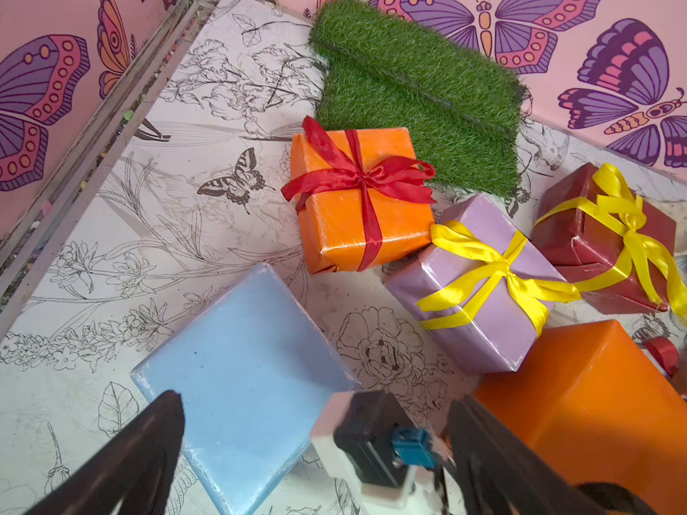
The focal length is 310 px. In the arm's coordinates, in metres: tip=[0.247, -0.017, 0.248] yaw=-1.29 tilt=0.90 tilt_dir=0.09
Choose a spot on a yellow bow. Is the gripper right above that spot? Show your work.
Yellow bow: at (505, 271)
Where the gripper would land: (272, 391)
Error right in the picture ≈ 0.230 m
Error up in the picture ≈ 0.101 m
Picture right, in the arm's axes = (cos(yaw), sin(yaw)) = (cos(-1.29), sin(-1.29)) = (0.277, -0.961)
Picture up, in the arm's axes = (-sin(yaw), cos(yaw)) = (0.961, 0.277)
Move = error right × picture right + error up × picture up = 0.230 × (0.277, -0.961) + 0.101 × (0.961, 0.277) = (0.161, -0.193) m
Goal = tip + move = (0.247, -0.017) + (0.161, -0.193) = (0.408, -0.210) m
Distance to move = √(0.161² + (-0.193)²) = 0.251 m
Lined up (within 0.02 m)? 0.251 ≥ 0.02, so no
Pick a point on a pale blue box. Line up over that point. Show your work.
Pale blue box: at (247, 371)
Where the gripper would land: (272, 391)
Error right in the picture ≈ -0.020 m
Error up in the picture ≈ 0.014 m
Picture right, in the arm's axes = (cos(yaw), sin(yaw)) = (cos(-1.29), sin(-1.29)) = (0.277, -0.961)
Picture up, in the arm's axes = (-sin(yaw), cos(yaw)) = (0.961, 0.277)
Move = error right × picture right + error up × picture up = -0.020 × (0.277, -0.961) + 0.014 × (0.961, 0.277) = (0.008, 0.023) m
Goal = tip + move = (0.247, -0.017) + (0.008, 0.023) = (0.255, 0.006) m
Distance to move = √(0.008² + 0.023²) = 0.024 m
Already lined up (within 0.02 m)? 0.024 ≥ 0.02, so no
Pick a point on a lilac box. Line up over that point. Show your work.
Lilac box: at (477, 327)
Where the gripper would land: (272, 391)
Error right in the picture ≈ 0.194 m
Error up in the picture ≈ 0.050 m
Picture right, in the arm's axes = (cos(yaw), sin(yaw)) = (cos(-1.29), sin(-1.29)) = (0.277, -0.961)
Picture up, in the arm's axes = (-sin(yaw), cos(yaw)) = (0.961, 0.277)
Move = error right × picture right + error up × picture up = 0.194 × (0.277, -0.961) + 0.050 × (0.961, 0.277) = (0.102, -0.173) m
Goal = tip + move = (0.247, -0.017) + (0.102, -0.173) = (0.349, -0.190) m
Distance to move = √(0.102² + (-0.173)²) = 0.201 m
Already lined up (within 0.02 m)? 0.201 ≥ 0.02, so no
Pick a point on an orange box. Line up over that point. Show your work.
Orange box: at (350, 234)
Where the gripper would land: (272, 391)
Error right in the picture ≈ 0.069 m
Error up in the picture ≈ 0.130 m
Picture right, in the arm's axes = (cos(yaw), sin(yaw)) = (cos(-1.29), sin(-1.29)) = (0.277, -0.961)
Picture up, in the arm's axes = (-sin(yaw), cos(yaw)) = (0.961, 0.277)
Move = error right × picture right + error up × picture up = 0.069 × (0.277, -0.961) + 0.130 × (0.961, 0.277) = (0.144, -0.030) m
Goal = tip + move = (0.247, -0.017) + (0.144, -0.030) = (0.391, -0.047) m
Distance to move = √(0.144² + (-0.030)²) = 0.147 m
Already lined up (within 0.02 m)? 0.147 ≥ 0.02, so no
